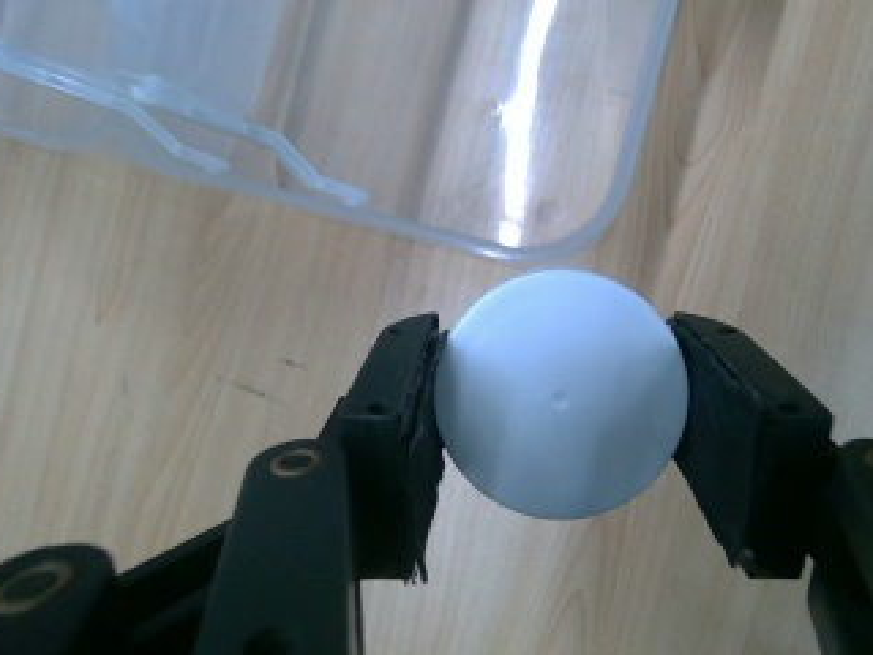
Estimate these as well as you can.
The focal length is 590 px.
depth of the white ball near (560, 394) 8.7 cm
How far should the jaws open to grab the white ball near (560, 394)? 3.8 cm
